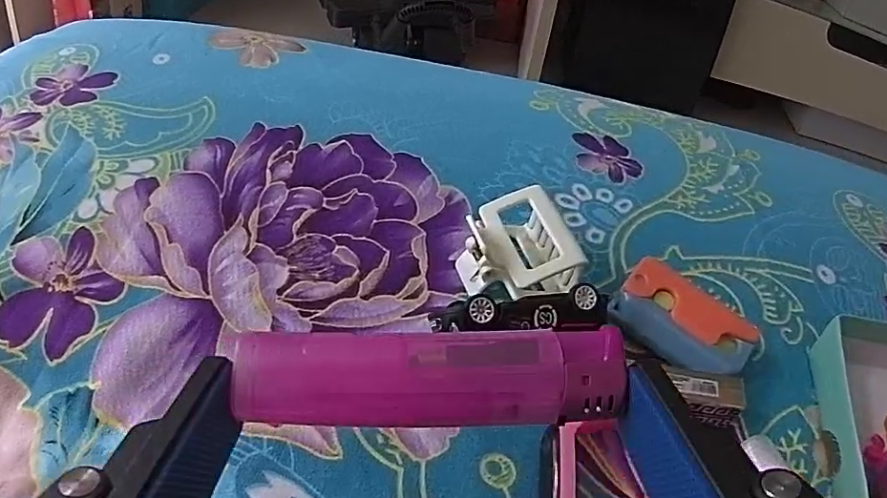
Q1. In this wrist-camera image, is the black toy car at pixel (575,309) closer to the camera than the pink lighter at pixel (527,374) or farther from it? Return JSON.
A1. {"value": "farther"}

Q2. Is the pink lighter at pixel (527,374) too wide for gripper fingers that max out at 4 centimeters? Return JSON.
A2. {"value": false}

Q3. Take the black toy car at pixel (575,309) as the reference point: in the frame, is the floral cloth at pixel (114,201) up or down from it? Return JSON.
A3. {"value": "up"}

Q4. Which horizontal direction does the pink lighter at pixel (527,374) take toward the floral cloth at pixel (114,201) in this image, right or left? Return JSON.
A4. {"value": "left"}

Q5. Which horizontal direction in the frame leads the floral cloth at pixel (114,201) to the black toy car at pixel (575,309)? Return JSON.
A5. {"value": "right"}

